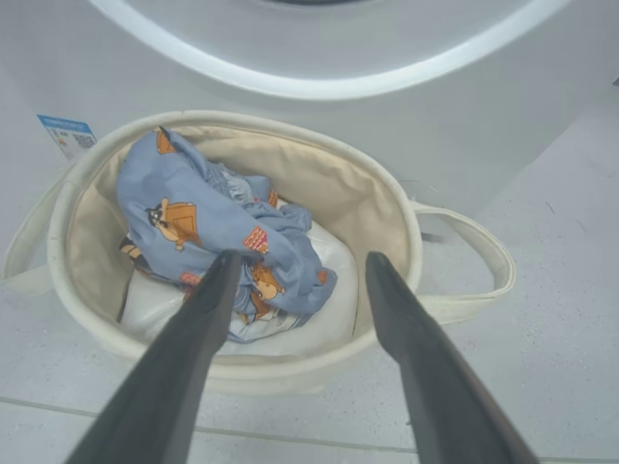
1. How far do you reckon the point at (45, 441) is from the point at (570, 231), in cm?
Taking depth into account, the point at (45, 441) and the point at (570, 231) are 88 cm apart.
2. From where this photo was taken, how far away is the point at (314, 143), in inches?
The camera is separated from the point at (314, 143) by 14 in.
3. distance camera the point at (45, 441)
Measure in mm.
Along the camera's viewing axis, the point at (45, 441) is 340 mm out.
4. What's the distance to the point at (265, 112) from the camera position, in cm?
The estimated depth of the point at (265, 112) from the camera is 34 cm.
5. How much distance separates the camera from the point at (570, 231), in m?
The camera is separated from the point at (570, 231) by 0.61 m.
